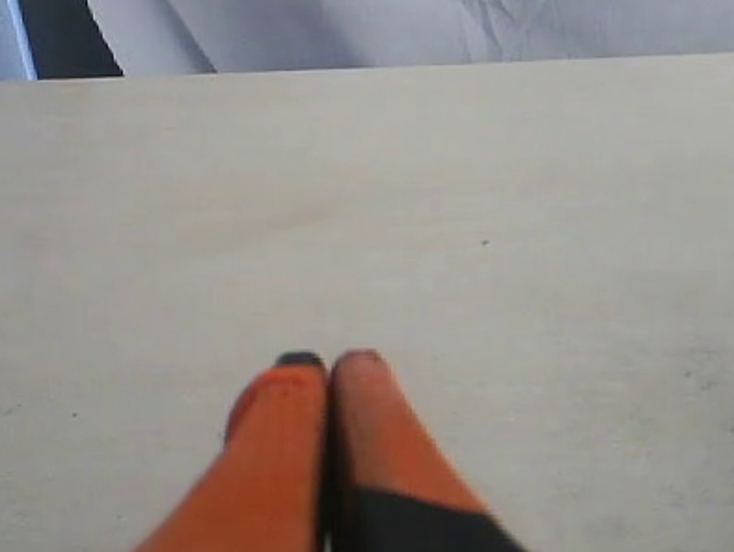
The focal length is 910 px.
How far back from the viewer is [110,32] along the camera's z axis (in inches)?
31.90

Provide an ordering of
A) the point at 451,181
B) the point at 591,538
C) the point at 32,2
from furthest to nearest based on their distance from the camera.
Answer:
the point at 32,2 > the point at 451,181 > the point at 591,538

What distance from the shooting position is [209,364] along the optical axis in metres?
0.425

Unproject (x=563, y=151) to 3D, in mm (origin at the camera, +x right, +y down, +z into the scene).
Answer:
(125, -79, 584)

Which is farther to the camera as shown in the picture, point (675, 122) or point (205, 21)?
point (205, 21)

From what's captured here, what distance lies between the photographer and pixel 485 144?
1.955 feet

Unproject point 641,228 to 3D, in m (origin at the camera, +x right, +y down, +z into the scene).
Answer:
(0.150, -0.027, 0.512)

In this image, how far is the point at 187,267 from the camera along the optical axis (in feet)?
1.602

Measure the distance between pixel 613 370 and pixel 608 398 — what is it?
0.019 metres

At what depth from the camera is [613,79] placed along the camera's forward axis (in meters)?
0.676

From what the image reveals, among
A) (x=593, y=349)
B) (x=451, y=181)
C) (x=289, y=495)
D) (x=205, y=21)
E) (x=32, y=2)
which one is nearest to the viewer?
(x=289, y=495)

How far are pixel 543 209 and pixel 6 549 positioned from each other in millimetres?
326

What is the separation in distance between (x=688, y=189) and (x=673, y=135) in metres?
0.069

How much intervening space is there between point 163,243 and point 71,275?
5.2cm

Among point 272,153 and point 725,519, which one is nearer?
point 725,519

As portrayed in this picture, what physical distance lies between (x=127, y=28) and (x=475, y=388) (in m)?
0.562

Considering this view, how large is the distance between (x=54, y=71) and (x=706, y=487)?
1011 millimetres

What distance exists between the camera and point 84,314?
0.457 metres

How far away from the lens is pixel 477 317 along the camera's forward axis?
45.1 cm

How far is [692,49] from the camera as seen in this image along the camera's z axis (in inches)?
33.53

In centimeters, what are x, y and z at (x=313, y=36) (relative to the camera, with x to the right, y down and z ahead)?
(-4.9, -22.3, 83.6)

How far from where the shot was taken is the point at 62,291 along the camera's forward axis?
0.472 metres

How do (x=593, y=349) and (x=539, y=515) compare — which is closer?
(x=539, y=515)
